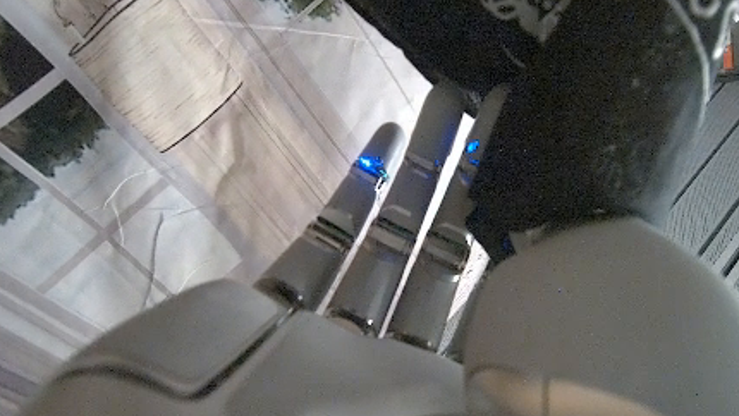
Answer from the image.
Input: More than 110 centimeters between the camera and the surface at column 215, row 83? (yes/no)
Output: No.
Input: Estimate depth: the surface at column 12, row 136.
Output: 42.8 centimeters.
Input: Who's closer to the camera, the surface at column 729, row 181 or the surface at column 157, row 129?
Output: The surface at column 157, row 129.
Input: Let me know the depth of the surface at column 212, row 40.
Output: 45.4 centimeters.
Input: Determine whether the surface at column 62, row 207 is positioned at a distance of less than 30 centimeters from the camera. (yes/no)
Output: No.
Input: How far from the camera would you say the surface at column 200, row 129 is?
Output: 46.5 centimeters.
